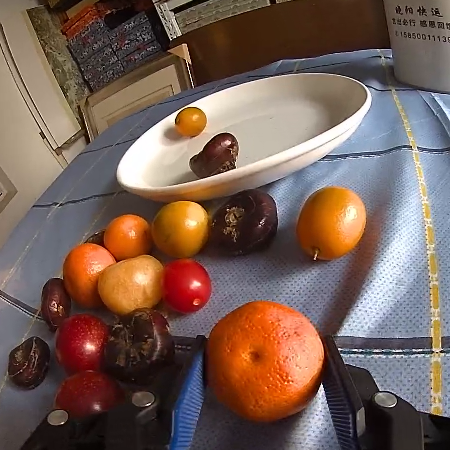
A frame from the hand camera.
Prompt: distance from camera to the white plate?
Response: It's 11.2 in away.

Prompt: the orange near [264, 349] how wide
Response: Something like 1.7 in.

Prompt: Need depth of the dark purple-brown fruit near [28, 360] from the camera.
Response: Depth: 6.1 in.

